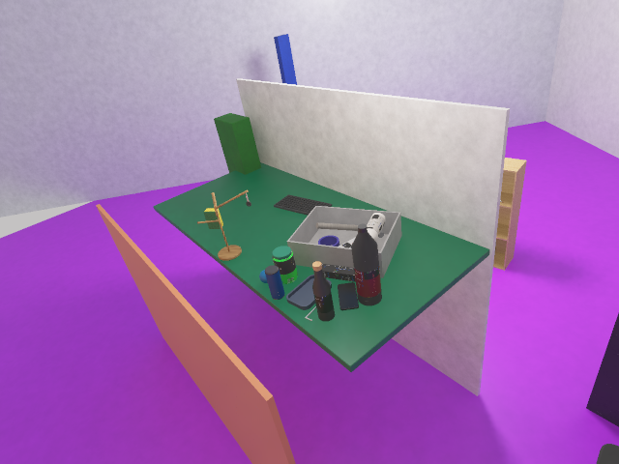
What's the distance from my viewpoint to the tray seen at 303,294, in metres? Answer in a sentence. The tray seen at 303,294 sits about 1.53 meters away.
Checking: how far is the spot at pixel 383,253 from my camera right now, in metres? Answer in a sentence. Its depth is about 1.51 meters.
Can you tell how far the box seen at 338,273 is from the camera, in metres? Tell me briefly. 1.56 meters.
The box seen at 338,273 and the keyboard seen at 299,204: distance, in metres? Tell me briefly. Approximately 0.67 meters.
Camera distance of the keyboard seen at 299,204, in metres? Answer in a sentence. The depth is 2.13 meters.
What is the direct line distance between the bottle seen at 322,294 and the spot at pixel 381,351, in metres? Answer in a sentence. It comes to 1.26 meters.
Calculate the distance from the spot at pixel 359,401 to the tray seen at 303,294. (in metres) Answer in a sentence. It comes to 0.97 meters.
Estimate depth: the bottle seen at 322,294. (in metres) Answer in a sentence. I'd estimate 1.33 meters.
